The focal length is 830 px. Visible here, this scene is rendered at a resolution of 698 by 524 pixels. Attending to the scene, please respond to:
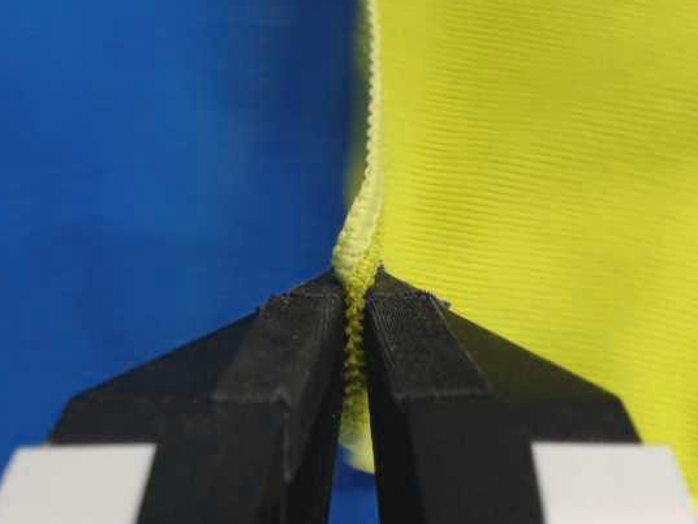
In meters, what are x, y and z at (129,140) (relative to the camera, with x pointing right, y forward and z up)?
(-0.053, 0.202, 0.030)

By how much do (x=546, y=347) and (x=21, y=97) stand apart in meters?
0.142

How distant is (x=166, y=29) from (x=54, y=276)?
6.7 cm

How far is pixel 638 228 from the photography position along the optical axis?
0.591ft

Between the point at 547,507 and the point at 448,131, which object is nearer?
the point at 547,507

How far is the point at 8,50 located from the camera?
212mm

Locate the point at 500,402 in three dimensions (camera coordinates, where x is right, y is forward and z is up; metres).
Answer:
(0.017, 0.092, -0.015)

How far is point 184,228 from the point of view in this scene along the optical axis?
193 millimetres

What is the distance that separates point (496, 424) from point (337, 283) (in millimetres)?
54

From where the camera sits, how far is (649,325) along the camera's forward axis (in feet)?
0.575

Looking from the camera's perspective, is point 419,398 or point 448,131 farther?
point 448,131

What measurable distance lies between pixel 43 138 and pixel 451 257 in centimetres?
10.5

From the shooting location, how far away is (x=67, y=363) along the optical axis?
0.189 meters

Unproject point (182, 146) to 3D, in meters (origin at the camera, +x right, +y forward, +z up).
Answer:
(-0.040, 0.199, 0.028)

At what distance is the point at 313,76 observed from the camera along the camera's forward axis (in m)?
0.198

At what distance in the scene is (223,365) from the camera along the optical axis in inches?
4.04

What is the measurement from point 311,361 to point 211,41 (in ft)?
0.400

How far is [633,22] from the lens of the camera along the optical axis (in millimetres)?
186

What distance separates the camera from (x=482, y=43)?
19.0 centimetres

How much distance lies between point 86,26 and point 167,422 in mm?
152
